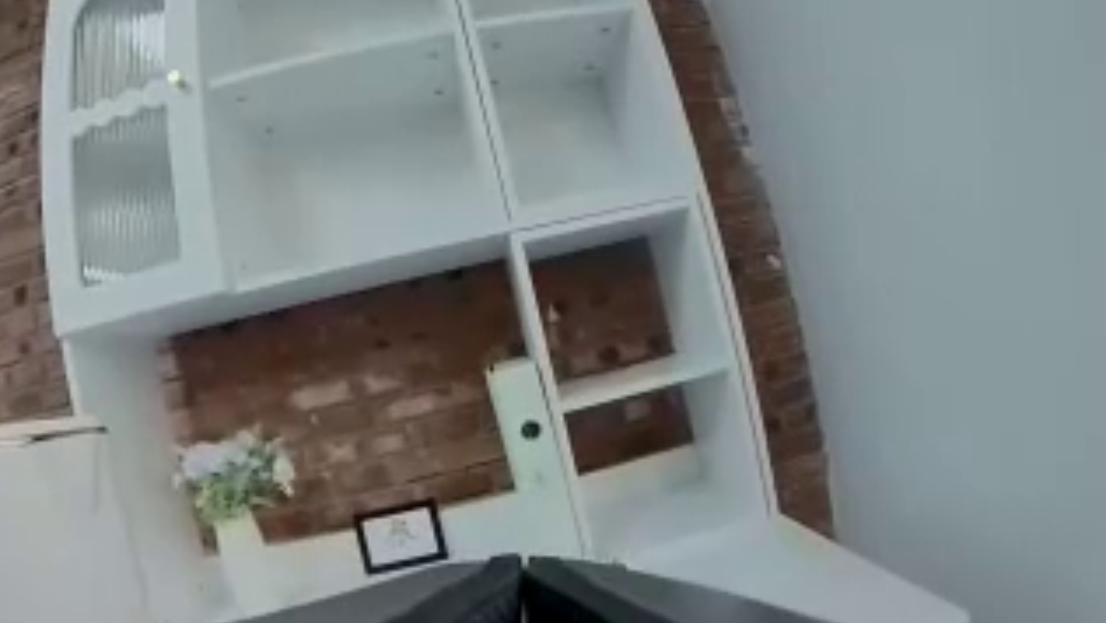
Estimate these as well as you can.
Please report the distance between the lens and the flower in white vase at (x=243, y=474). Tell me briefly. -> The flower in white vase at (x=243, y=474) sits 0.723 m from the camera.
